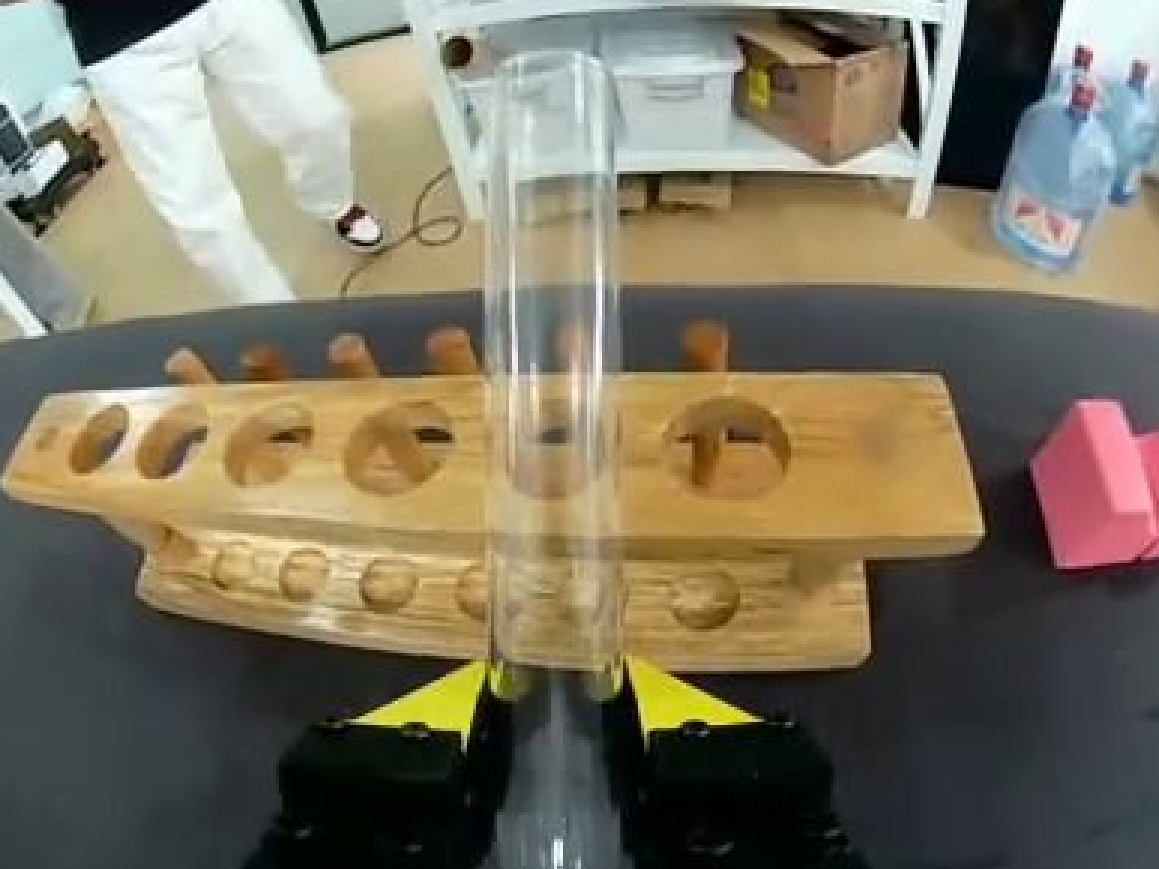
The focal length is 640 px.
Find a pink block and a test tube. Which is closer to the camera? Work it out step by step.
Pink block: pixel (1088, 474), depth ≈ 14.5 cm
Test tube: pixel (549, 346), depth ≈ 9.4 cm
Comparison: 9.4 < 14.5
Closer to the camera: test tube
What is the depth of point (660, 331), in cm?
23.7
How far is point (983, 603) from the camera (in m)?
0.16
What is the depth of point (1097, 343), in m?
0.21
